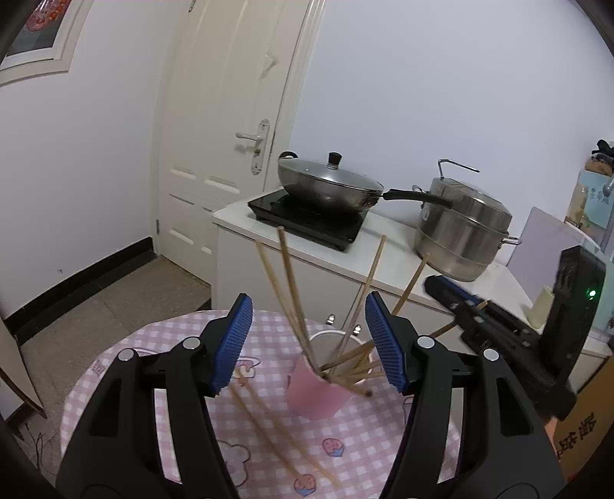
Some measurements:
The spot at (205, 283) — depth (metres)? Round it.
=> 1.43
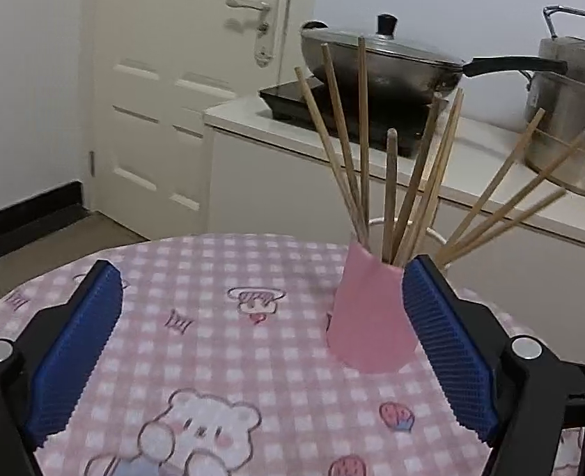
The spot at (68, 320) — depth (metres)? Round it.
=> 0.08
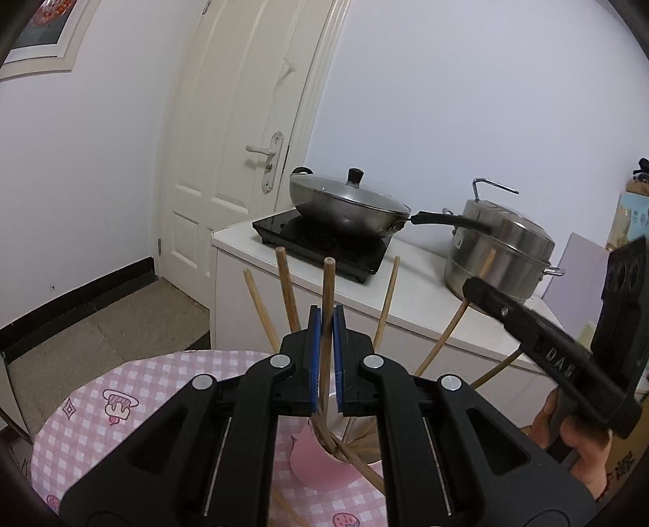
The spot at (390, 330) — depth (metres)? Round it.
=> 0.42
